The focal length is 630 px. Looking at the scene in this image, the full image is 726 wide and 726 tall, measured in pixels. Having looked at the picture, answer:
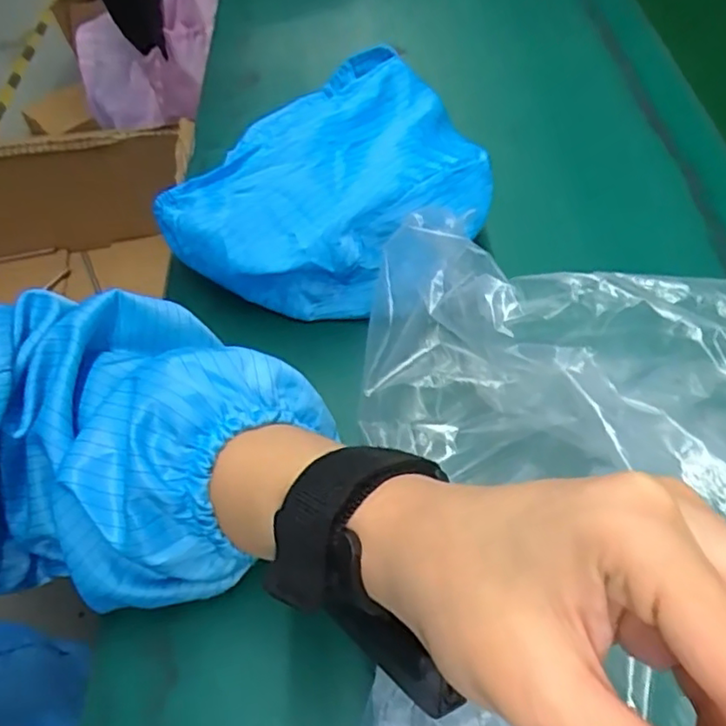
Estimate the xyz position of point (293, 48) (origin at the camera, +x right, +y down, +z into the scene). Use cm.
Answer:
(-6.3, -28.6, 57.4)

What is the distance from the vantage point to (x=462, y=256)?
29.3cm

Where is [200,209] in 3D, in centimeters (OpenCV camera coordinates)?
(-9.0, -8.5, 35.1)

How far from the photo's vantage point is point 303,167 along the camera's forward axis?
36.1cm

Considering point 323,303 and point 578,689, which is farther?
point 323,303

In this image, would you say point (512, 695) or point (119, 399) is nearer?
point (512, 695)

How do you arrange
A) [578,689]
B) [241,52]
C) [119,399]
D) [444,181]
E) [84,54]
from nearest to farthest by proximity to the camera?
[578,689] < [119,399] < [444,181] < [241,52] < [84,54]

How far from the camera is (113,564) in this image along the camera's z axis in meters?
0.242

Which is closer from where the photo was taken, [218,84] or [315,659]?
[315,659]

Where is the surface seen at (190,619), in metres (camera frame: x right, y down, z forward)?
(-0.074, 0.111, 0.274)

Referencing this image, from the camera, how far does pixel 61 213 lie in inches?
29.51

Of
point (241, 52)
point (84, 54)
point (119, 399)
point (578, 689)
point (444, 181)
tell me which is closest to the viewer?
point (578, 689)

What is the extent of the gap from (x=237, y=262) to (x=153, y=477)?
15.0cm

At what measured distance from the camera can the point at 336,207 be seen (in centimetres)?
34.3

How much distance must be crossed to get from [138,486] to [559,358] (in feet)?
0.520

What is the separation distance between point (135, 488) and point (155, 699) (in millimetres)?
101

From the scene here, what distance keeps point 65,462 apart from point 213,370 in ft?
0.203

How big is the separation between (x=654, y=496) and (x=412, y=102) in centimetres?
33.3

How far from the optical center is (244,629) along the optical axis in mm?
268

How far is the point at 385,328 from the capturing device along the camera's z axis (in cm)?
30.0

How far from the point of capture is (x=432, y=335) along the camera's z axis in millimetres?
301

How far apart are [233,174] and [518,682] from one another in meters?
0.312

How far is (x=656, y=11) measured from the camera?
85.9cm
